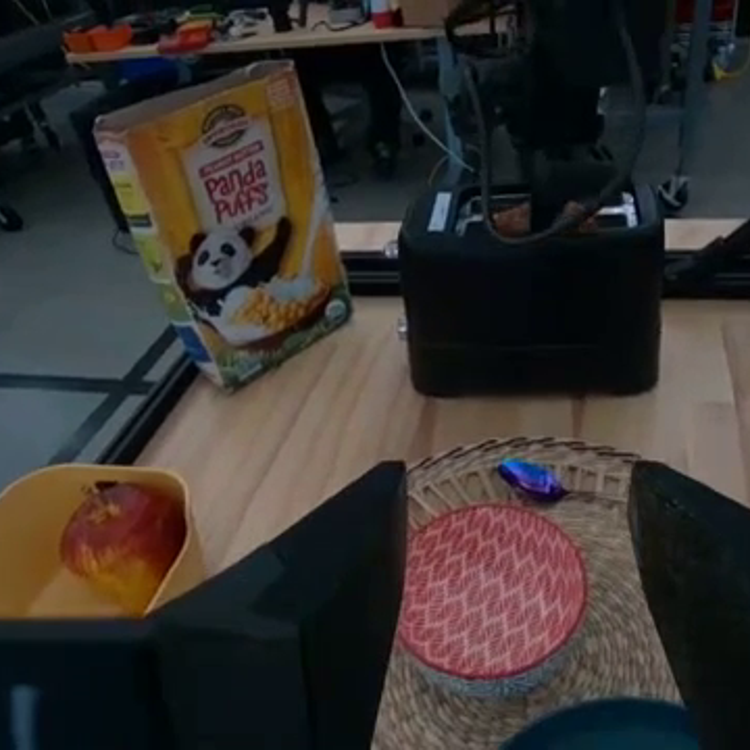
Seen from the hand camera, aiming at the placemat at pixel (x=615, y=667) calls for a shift down.
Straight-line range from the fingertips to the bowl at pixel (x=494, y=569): 310 mm.
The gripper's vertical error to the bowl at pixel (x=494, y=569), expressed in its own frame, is 189 mm down.
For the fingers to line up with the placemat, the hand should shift 79 mm to the right.
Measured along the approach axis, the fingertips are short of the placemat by 231 mm.
